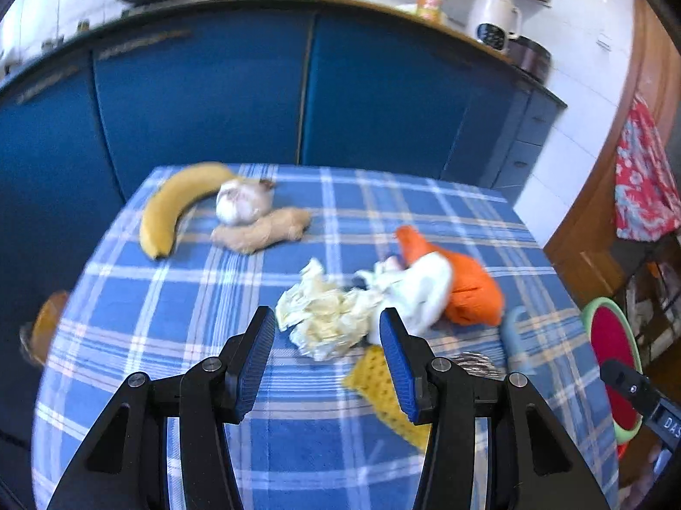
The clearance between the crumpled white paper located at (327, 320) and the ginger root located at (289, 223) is 2.1 inches.
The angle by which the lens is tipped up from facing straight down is 43 degrees.
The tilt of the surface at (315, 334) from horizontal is 32 degrees.
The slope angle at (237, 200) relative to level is 29 degrees.
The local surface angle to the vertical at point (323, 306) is 84 degrees.
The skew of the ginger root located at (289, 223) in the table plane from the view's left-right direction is 25 degrees.
